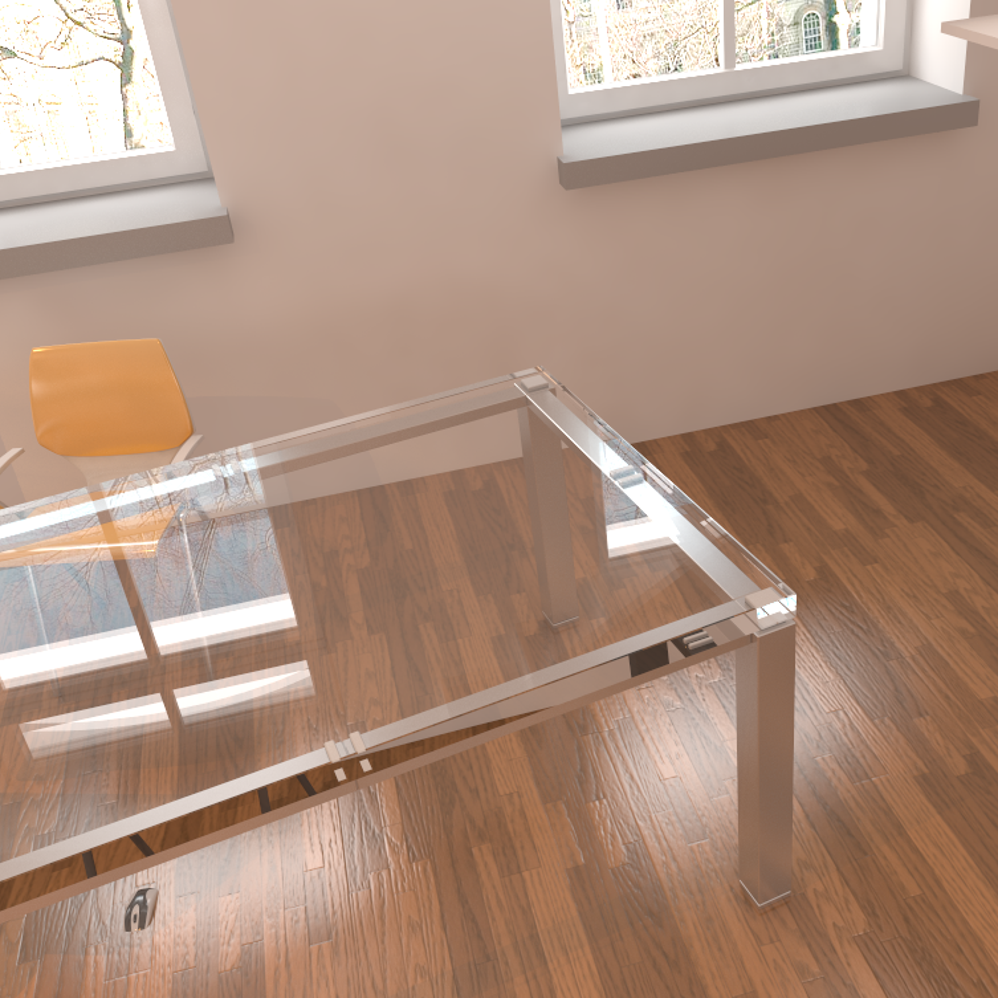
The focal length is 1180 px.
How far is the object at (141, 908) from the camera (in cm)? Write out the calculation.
Edge pixels: (144, 886), (137, 931)
Physical size: about 9.6 cm
Apparent size = sqrt((144 - 137)^2 + (931 - 886)^2) = 46 px
Depth = focal length * physical size / apparent size = 1180 * 9.6 / 46 = 246.3 cm
